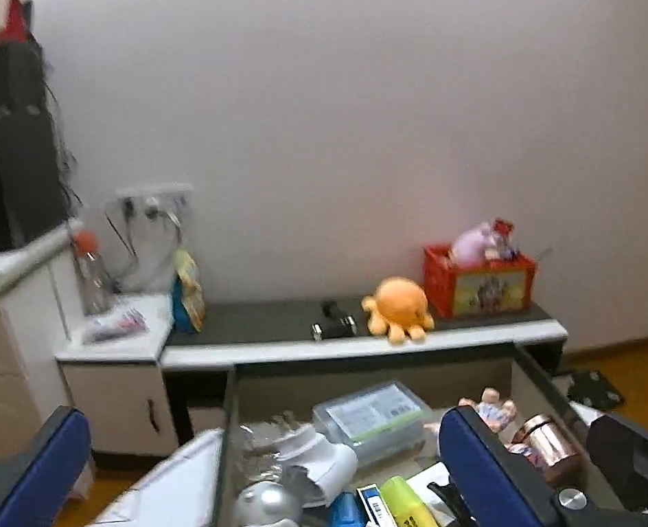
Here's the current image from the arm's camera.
Which object has the greater depth, the surface at <97, 72> or the white plug adapter seen at <327, 456>?
surface at <97, 72>
At what distance from the camera does the surface at <309, 113> appear (mm)? Leave out the unit.
1199
Tell me the distance from the viewpoint to the surface at <156, 422>. [mm] Leave out the unit.
1036
For this image, determine the depth of the surface at <77, 319>. [mm] Leave out the unit.
1084
Looking at this photo, what's the depth of the surface at <166, 308> (mm)? Leave out the unit.
1207
